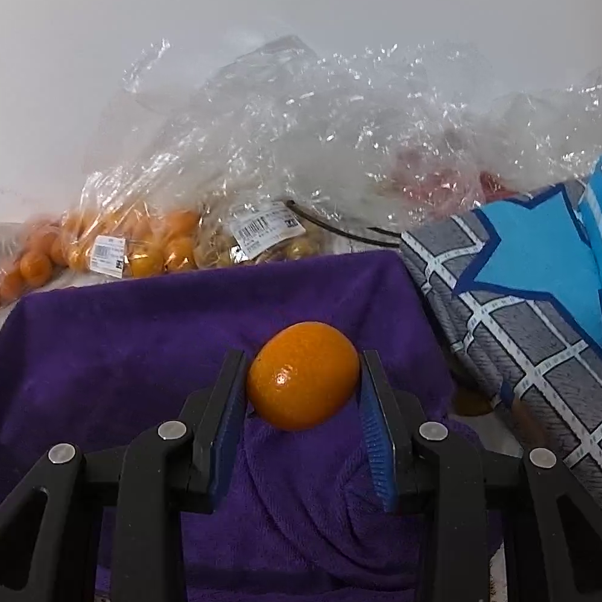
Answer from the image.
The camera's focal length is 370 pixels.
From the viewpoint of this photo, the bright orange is 3.9 in away.
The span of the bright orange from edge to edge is 1.4 in.
